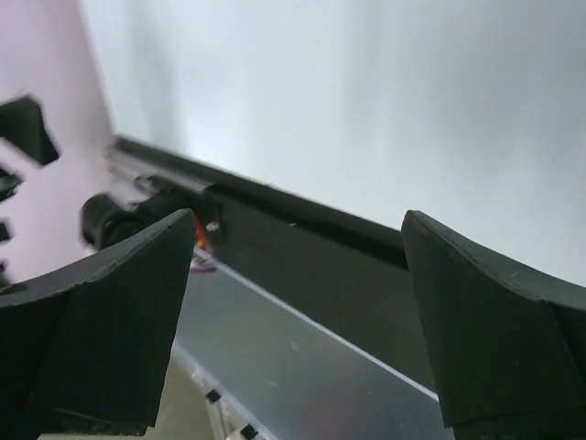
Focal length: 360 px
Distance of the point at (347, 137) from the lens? The camera is separated from the point at (347, 137) by 30.6 cm.
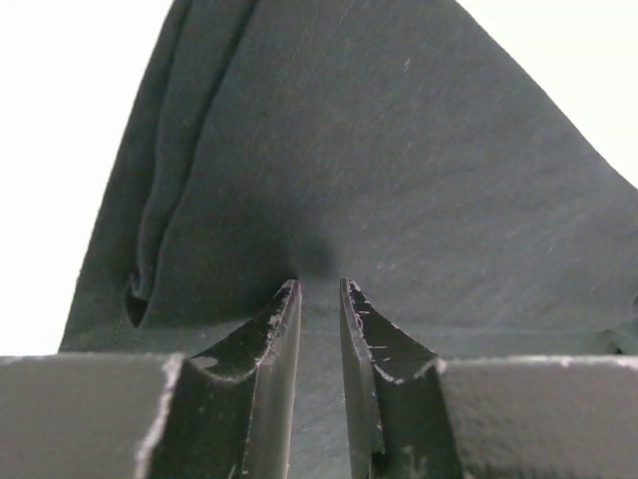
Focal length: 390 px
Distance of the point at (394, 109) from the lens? The camera is separated from the point at (394, 109) by 13.1 cm.
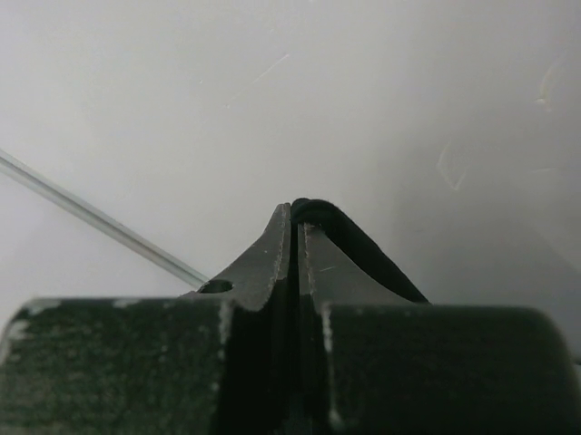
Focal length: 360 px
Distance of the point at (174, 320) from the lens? The camera is separated from the point at (174, 320) by 3.8 cm.
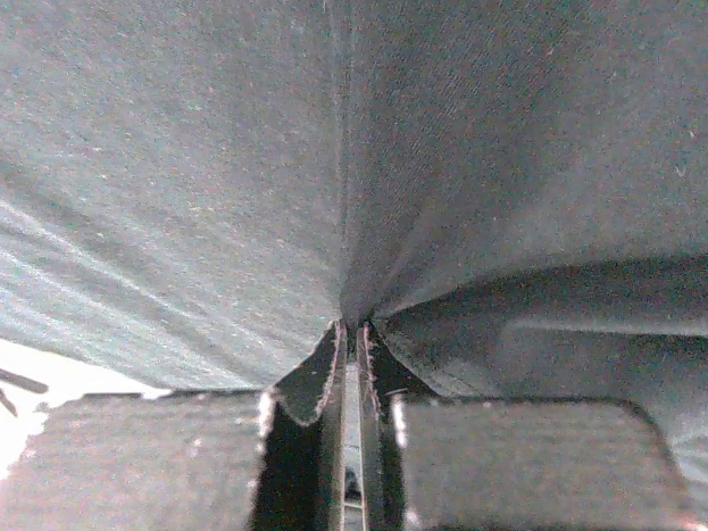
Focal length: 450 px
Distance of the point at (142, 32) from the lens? The camera is separated from the point at (142, 32) by 11.8 cm.
